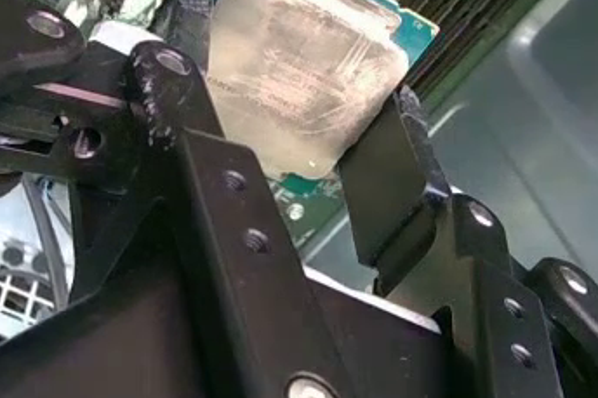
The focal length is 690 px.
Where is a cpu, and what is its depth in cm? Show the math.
Pixel: (301, 56)
Opposite edges: (210, 18), (376, 113)
Size in pixels = √((376 - 210)² + (113 - 18)²) = 191 px
Real size ≈ 4.2 cm
Depth = focal length × real size / size in pixels = 690 × 4.2 / 191 = 15.2 cm
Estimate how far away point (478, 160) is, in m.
0.260
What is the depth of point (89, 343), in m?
0.064
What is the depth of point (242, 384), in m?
0.062
